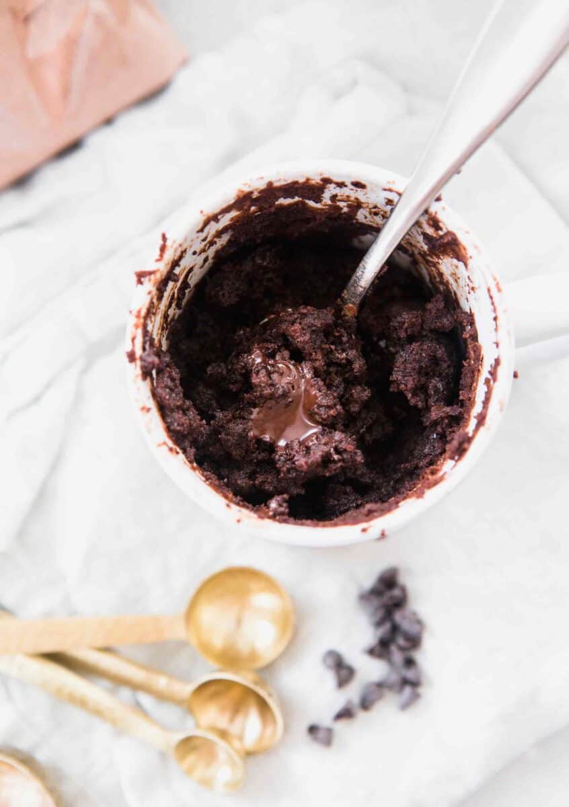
Q1. I'd like to know the width of the chocolate mug cake.
A1. around 7.8 centimeters

Q2. Does the mug rim fit in 15 centimeters of space side to side? True or false?
A2. true

Q3. Give your best guess for how wide the spoon handle near [128, 674] is.
A3. around 0.7 centimeters

Q4. Of the two, the spoon handle near [128, 674] and the mug rim, which one is farther back?
A4. the spoon handle

